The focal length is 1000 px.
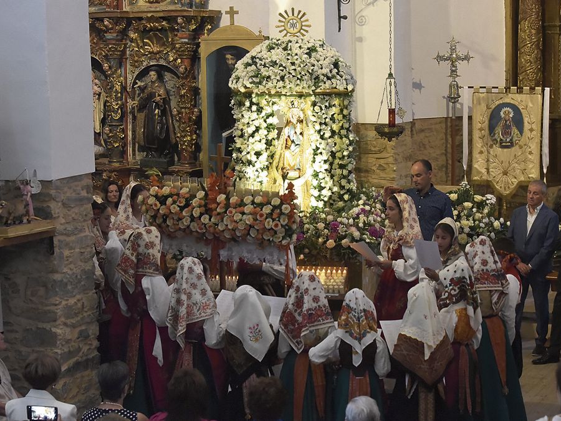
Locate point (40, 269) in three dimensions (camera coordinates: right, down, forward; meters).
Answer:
(-1.83, 0.45, 7.65)

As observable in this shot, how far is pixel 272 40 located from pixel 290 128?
106 centimetres

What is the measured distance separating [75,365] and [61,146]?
1.71 meters

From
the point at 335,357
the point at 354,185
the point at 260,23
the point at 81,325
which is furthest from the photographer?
the point at 260,23

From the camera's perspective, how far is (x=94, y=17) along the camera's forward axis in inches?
544

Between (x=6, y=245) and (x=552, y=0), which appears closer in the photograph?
(x=6, y=245)

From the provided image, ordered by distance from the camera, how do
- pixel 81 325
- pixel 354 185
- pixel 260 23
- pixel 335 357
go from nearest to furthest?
pixel 335 357, pixel 81 325, pixel 354 185, pixel 260 23

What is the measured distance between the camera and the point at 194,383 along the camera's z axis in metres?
5.27

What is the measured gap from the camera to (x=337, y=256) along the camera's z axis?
34.3 ft

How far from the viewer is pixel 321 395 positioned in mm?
6847

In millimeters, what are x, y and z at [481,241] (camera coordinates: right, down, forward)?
(1505, 233, 7436)

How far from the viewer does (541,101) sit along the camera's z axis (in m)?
14.4

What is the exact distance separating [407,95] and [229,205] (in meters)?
6.81

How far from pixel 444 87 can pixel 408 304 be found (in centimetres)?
940

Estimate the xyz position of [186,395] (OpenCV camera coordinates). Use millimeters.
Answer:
(-493, 970, 5255)

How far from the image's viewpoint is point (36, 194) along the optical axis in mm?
7599

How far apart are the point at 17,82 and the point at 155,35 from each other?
6.42 m

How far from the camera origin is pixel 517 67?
15613 millimetres

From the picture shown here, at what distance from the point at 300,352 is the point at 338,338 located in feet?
1.18

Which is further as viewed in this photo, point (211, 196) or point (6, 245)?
point (211, 196)

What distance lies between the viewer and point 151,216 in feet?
28.8

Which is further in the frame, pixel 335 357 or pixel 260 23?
pixel 260 23

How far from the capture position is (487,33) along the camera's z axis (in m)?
15.7
